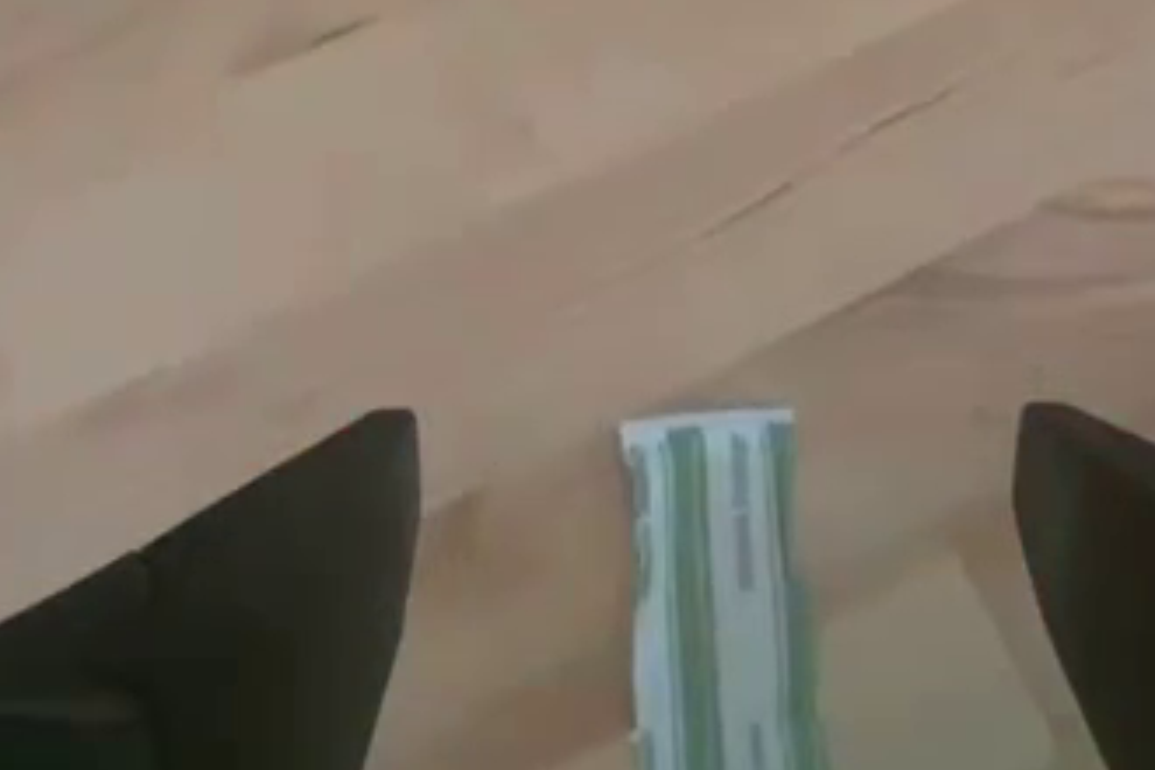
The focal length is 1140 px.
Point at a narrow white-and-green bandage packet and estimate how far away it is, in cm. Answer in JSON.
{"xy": [726, 652], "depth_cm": 21.0}
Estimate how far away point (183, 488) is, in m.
0.21
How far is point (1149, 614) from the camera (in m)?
0.09
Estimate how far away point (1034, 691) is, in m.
0.21
